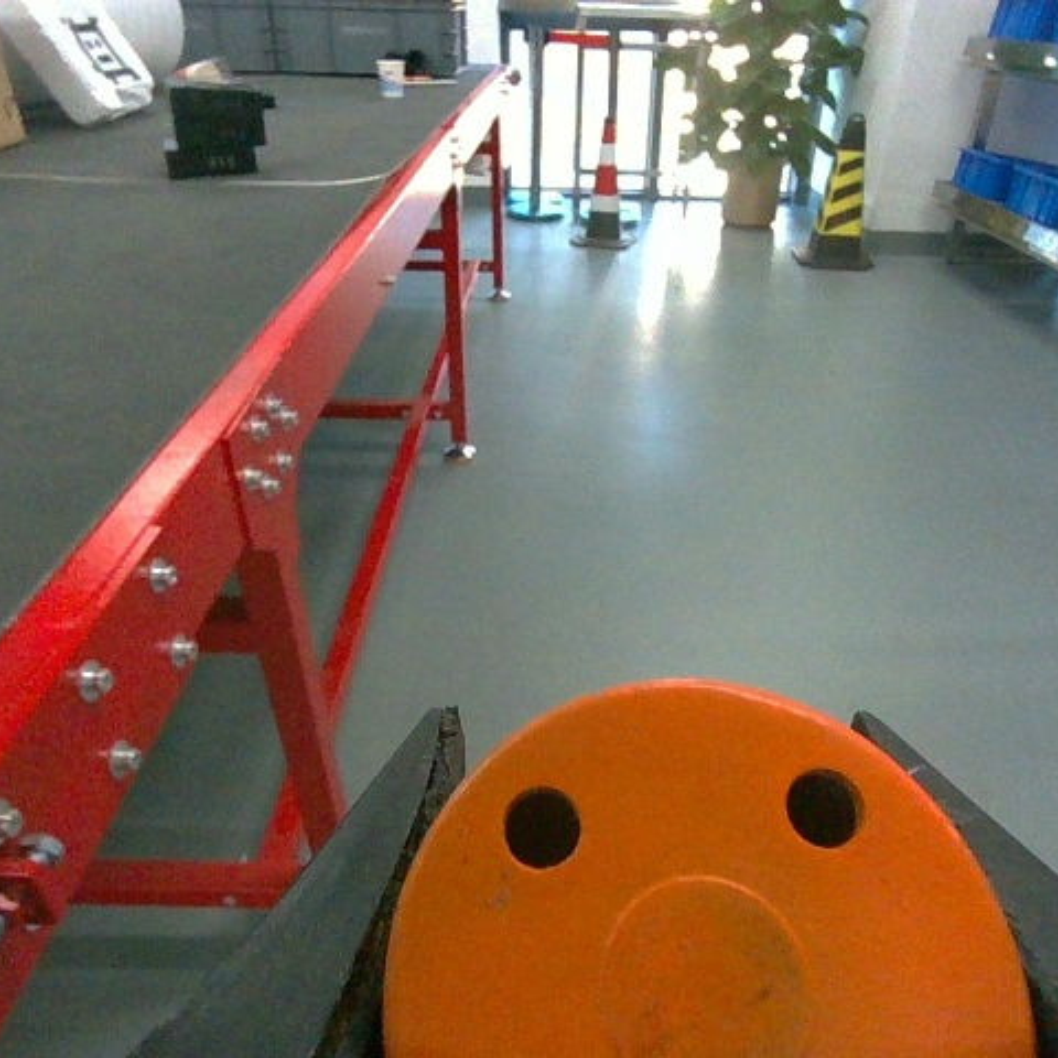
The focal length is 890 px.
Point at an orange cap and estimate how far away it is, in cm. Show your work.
Position in the image: (706, 884)
Edge pixels: (411, 869), (981, 869)
Apparent size = 981 − 411 = 570 px
True size ≈ 4.2 cm
Depth = focal length × true size ÷ apparent size = 890 × 4.2 ÷ 570 = 6.6 cm
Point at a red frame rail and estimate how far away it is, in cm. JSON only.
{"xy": [285, 422], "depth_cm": 76.3}
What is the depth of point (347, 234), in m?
1.145
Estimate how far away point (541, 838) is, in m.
0.068
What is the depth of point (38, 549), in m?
0.493
